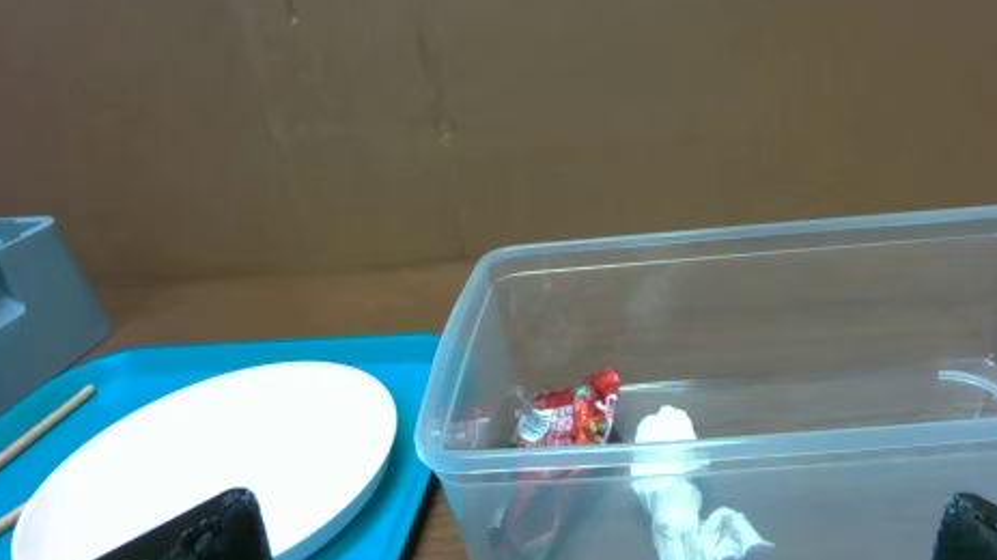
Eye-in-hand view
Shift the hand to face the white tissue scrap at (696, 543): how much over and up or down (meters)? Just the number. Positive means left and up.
-0.039, -0.144
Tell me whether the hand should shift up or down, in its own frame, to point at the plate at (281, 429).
down
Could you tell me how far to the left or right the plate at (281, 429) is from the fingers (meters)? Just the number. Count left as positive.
0.195
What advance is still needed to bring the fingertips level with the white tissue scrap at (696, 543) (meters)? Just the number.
0.138
